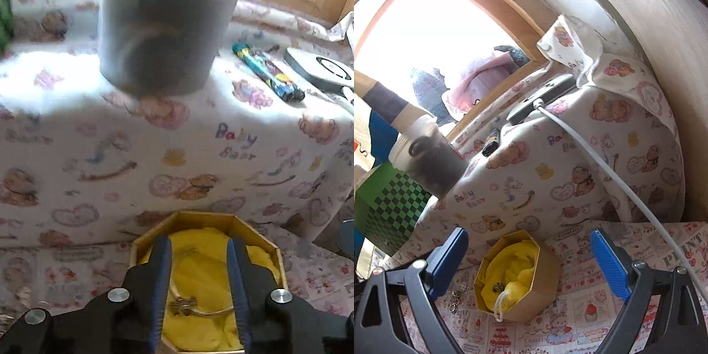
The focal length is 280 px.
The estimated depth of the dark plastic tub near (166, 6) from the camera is 12.0cm.
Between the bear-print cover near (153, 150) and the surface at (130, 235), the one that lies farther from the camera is the surface at (130, 235).
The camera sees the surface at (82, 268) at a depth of 22.1cm.
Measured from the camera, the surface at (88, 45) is 18.9cm away.
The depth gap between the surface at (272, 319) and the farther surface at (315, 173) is 16.7cm.
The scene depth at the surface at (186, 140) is 16.5cm.
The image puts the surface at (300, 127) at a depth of 18.0cm.
